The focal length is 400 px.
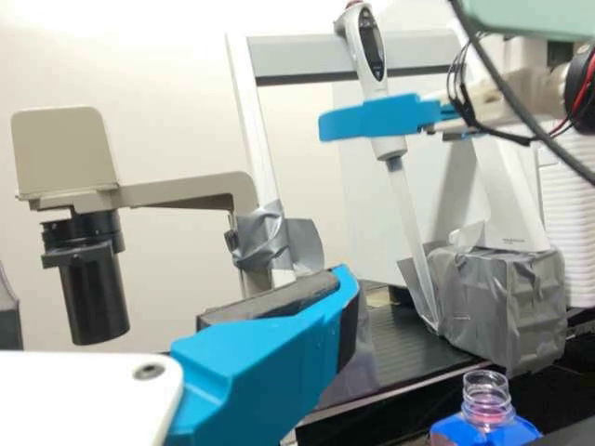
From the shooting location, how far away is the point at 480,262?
0.438 metres

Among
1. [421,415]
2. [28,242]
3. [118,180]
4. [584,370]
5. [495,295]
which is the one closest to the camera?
[118,180]

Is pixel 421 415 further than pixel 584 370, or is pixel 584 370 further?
pixel 584 370

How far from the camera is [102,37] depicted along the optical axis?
1.218 metres

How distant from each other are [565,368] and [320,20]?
1.147 meters

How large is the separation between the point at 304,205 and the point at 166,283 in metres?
0.500

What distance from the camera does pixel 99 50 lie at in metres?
1.215

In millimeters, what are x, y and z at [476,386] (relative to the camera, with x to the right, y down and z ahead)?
(148, 135, 340)

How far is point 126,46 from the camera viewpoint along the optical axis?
123.3cm

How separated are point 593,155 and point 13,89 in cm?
136.4

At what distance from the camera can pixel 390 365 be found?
459 mm

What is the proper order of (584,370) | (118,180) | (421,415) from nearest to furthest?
(118,180), (421,415), (584,370)

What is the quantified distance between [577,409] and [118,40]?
4.598ft

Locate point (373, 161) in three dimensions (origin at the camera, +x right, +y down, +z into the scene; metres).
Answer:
(0.125, -0.103, 0.675)

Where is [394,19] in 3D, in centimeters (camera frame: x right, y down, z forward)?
(13.8, -29.2, 58.4)

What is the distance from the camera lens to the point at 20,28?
3.819 feet

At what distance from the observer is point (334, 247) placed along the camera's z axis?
1.332 metres

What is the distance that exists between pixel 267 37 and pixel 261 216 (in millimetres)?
201

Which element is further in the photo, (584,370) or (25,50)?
(25,50)

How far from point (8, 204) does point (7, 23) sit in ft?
1.692

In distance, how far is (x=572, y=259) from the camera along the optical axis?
44.7 cm

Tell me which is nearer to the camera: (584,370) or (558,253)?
(558,253)

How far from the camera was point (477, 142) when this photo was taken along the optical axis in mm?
469
